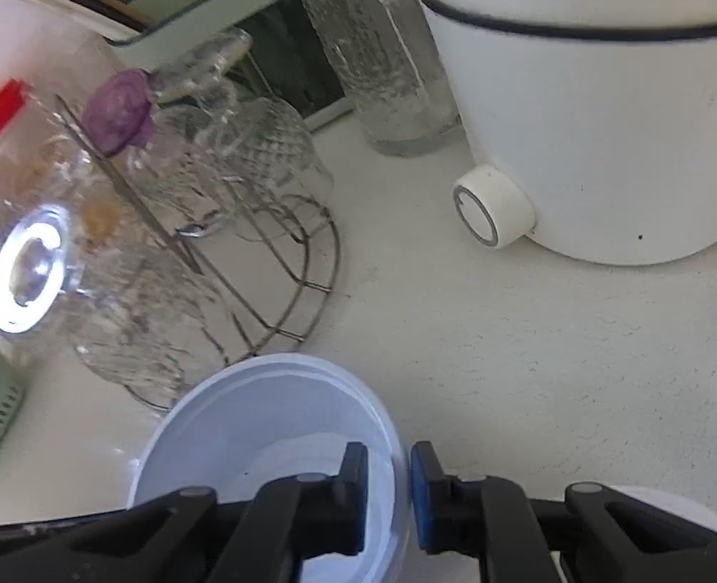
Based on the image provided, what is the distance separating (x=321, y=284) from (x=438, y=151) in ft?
0.39

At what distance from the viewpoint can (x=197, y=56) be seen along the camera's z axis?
24.4 cm

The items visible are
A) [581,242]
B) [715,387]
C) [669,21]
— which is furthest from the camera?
[581,242]

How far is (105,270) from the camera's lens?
19.5cm

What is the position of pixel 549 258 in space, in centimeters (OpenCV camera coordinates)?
(9.6, -1.8, 25.5)

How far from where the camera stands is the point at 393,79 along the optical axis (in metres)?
0.29

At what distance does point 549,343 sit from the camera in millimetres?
228

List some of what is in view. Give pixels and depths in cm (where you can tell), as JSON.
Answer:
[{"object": "speckled white counter", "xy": [591, 358], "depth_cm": 21.6}, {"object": "white electric pot", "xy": [598, 101], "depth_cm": 16.3}, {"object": "white bowl", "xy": [683, 503]}]

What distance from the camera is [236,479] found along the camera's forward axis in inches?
7.94

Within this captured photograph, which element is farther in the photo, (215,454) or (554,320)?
(554,320)

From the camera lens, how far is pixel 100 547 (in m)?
0.07

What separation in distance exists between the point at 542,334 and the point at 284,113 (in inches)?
6.87

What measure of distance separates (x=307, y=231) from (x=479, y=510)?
0.826ft

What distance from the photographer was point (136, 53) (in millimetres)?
307

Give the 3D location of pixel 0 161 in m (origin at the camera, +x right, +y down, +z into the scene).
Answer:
(-0.273, -0.103, 0.327)

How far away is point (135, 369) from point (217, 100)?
0.455 feet

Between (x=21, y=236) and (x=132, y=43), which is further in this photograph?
(x=132, y=43)

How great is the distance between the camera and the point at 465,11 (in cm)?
16.9
